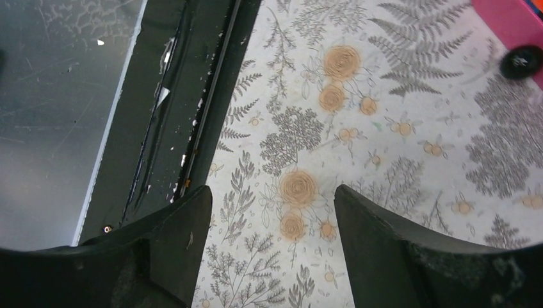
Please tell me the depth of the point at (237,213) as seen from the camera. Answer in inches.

About 12.7 inches from the camera.

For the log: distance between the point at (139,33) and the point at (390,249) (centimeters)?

Just about 40.8 centimeters.

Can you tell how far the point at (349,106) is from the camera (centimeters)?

Close to 30.0 centimeters.

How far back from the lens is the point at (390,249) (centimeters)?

It's roughly 7.8 centimeters from the lens.

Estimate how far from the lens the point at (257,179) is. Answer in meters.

It's 0.319 meters away.

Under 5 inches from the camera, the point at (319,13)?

No.

